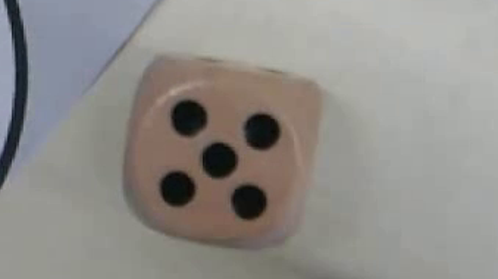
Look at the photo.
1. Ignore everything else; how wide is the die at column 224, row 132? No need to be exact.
1 inch
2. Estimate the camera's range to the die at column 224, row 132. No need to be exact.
4 inches
